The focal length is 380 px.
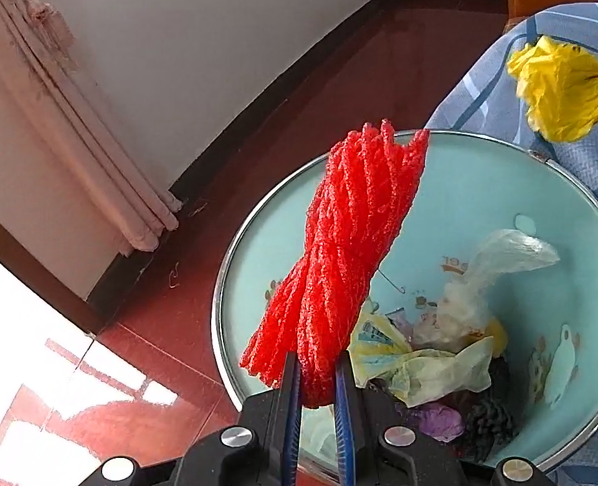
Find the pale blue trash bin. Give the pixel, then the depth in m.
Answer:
(595, 258), 0.169 m

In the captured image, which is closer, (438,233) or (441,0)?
(438,233)

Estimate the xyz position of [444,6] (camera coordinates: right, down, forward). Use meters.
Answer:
(0.899, -1.528, 1.989)

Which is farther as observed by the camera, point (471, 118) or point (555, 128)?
point (471, 118)

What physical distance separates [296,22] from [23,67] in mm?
1243

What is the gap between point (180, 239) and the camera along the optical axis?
1.20 meters

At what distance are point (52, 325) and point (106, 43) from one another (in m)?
0.95

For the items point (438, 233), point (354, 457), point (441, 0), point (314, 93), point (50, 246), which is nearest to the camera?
point (354, 457)

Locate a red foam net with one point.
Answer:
(347, 246)

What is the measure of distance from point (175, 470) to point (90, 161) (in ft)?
2.96

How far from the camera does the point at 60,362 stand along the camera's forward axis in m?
1.03

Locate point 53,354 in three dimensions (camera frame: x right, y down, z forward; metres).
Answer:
(-0.829, 0.355, 1.060)

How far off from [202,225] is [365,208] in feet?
3.71

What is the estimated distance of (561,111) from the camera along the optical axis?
130 mm

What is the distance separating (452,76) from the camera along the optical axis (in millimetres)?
1425

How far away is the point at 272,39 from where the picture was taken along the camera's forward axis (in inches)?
56.47

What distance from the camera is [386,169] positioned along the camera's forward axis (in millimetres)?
136

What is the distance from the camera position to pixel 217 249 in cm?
112.7

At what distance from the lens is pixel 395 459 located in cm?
6.8
